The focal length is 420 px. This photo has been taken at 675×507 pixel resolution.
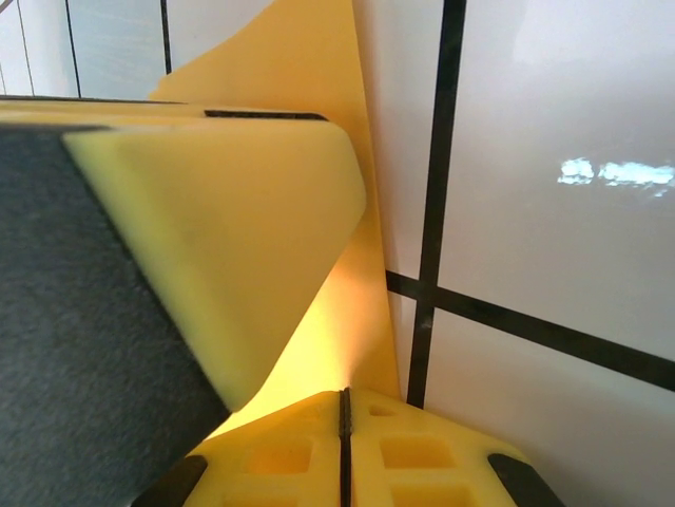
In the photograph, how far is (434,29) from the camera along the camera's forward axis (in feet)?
0.213

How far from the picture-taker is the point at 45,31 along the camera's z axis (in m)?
0.218

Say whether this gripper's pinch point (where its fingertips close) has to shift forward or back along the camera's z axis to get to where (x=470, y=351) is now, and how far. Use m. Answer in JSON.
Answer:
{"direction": "back", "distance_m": 0.022}

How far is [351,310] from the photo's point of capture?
0.090 metres

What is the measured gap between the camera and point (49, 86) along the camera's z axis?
0.235 metres

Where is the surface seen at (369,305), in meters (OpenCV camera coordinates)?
(0.007, 0.010, 0.086)

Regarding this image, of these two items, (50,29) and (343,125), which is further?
(50,29)

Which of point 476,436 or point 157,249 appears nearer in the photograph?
point 157,249

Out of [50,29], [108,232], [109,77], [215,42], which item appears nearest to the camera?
[108,232]

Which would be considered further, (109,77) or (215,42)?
(109,77)

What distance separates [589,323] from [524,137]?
0.027 m

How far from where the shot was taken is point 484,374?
2.77 inches

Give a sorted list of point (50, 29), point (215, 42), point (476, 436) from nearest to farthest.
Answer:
point (476, 436), point (215, 42), point (50, 29)

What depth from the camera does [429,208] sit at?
0.072 meters

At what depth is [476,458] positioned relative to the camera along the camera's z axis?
0.202 ft

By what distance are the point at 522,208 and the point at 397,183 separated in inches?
0.91

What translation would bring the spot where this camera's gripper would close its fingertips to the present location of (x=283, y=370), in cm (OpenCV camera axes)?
(-1.7, -0.4, 2.1)

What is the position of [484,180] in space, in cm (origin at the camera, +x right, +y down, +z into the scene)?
(2.3, -1.2, 6.4)

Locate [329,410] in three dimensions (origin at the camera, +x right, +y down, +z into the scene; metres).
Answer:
(-0.001, 0.029, 0.078)

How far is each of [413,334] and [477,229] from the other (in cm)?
2.4

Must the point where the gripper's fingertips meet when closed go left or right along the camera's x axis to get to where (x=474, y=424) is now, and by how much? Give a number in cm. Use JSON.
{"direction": "right", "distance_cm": 2.2}

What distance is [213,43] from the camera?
109mm

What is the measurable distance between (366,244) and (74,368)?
5.4 centimetres

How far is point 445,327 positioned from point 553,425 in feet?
0.072

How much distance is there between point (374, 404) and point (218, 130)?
0.059m

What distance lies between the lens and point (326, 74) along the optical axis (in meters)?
0.082

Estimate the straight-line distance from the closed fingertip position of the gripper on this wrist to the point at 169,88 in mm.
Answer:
109
